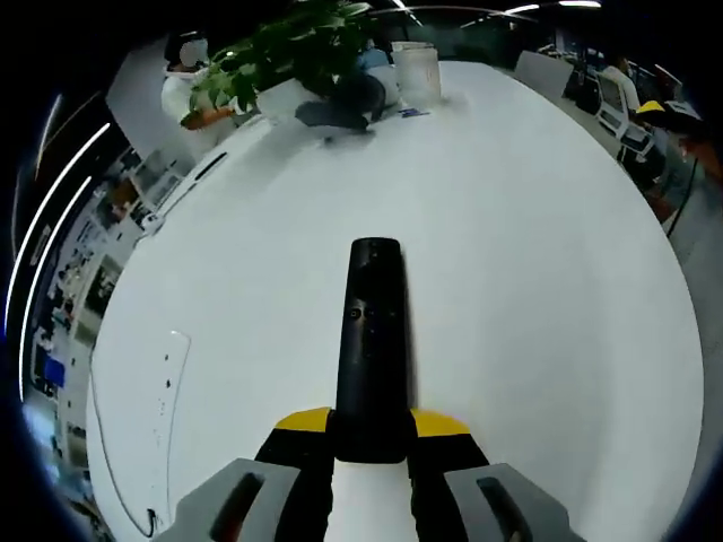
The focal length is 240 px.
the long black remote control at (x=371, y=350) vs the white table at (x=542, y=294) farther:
the white table
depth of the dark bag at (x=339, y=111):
262 millimeters
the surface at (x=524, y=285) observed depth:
151 millimeters
